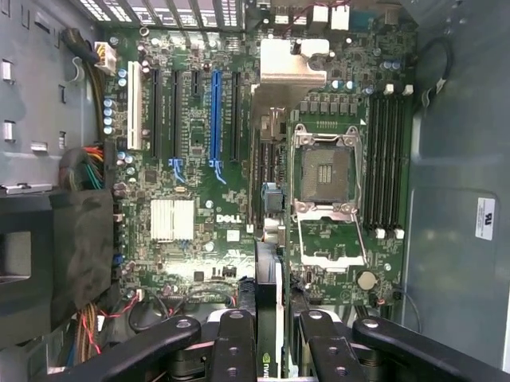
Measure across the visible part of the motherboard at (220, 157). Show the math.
True size ≈ 30.3 cm
Edge pixels: (118, 155), (408, 162)
Apparent size = √((408 − 118)² + (162 − 155)²) = 290 px
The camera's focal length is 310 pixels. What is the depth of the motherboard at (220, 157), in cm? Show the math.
Distance from the camera = focal length × true size ÷ apparent size = 310 × 30.3 ÷ 290 = 32.4 cm
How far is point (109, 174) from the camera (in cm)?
31.0
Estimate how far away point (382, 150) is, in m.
0.330
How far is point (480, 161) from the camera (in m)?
0.236
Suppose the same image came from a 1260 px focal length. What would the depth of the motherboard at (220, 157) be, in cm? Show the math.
Distance from the camera = focal length × true size ÷ apparent size = 1260 × 30.3 ÷ 290 = 131.6 cm
